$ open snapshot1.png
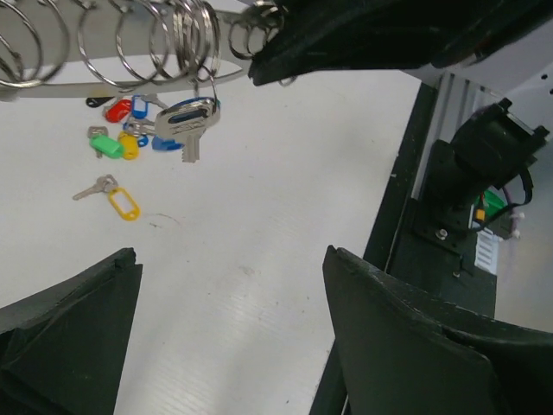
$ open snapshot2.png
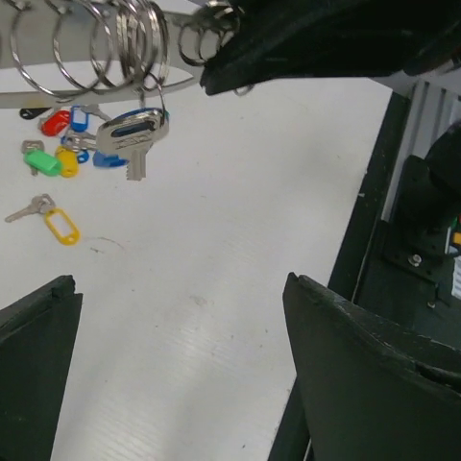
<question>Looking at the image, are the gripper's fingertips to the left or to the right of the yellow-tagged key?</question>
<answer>right</answer>
